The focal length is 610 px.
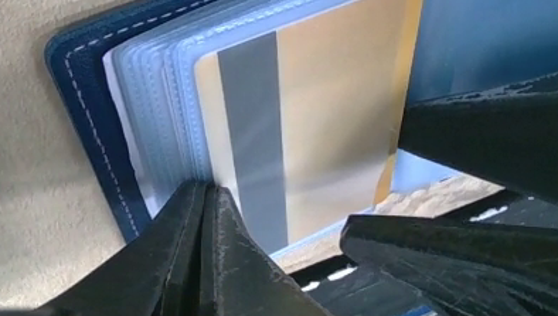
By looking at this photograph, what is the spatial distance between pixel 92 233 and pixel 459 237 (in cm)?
9.2

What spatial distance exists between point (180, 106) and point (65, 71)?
0.02 meters

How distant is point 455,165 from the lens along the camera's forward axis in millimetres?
175

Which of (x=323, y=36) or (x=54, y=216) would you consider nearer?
(x=323, y=36)

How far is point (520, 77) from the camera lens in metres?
0.17

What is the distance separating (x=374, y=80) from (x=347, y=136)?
1.8 cm

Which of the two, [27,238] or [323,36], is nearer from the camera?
[323,36]

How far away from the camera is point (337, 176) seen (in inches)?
6.71

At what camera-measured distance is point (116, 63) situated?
11.8cm

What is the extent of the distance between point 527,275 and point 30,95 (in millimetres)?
106

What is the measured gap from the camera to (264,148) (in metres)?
0.15

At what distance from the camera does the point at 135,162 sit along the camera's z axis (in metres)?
0.14

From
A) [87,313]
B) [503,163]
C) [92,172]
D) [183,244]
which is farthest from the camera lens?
[503,163]

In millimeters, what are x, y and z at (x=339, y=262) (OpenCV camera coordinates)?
(22, 38, 233)

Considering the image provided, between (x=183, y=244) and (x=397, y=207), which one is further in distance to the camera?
(x=397, y=207)

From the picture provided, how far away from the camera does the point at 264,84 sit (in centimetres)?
13.1

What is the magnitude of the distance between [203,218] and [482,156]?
8.7cm

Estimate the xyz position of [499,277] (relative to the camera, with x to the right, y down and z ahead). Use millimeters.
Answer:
(45, 24, 131)

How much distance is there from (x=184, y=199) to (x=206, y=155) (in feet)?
0.04

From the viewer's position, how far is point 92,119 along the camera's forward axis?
12.7cm

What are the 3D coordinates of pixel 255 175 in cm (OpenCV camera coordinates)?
(-0.6, 0.4, 15.2)

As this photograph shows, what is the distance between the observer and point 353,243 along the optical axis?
0.16 m

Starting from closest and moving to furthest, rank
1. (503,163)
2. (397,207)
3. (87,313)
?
1. (87,313)
2. (503,163)
3. (397,207)
